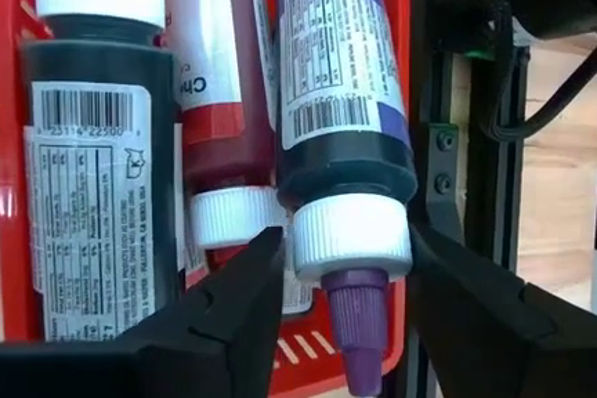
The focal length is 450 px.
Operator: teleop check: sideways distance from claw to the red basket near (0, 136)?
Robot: 8 centimeters to the left to line up with the red basket near (0, 136).
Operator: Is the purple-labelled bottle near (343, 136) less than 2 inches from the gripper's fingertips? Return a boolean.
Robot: true
